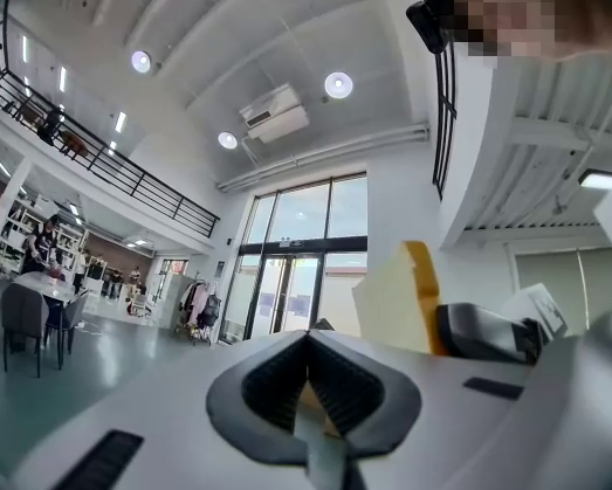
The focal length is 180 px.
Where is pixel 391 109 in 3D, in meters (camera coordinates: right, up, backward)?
(2.125, 3.337, -3.493)

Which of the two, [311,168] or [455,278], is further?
[311,168]

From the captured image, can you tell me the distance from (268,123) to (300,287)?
3936mm

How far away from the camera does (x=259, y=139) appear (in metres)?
4.779

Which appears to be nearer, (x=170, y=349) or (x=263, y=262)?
(x=170, y=349)

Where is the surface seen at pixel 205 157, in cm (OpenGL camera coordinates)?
(-332.2, 293.1, -501.7)

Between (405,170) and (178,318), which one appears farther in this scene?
(178,318)

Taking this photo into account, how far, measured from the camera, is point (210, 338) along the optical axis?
146.83 inches

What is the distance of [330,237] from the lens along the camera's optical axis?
12.407ft

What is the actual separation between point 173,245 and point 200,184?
8.123ft

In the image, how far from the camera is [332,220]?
12.938 ft

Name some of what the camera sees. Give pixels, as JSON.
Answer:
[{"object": "bread", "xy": [398, 298]}]

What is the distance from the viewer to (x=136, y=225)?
13.667 feet

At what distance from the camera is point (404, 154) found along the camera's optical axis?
336.6cm

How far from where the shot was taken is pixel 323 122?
4.150 metres

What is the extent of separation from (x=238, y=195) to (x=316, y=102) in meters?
3.698

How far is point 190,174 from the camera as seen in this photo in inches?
183.97

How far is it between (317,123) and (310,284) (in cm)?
414.3
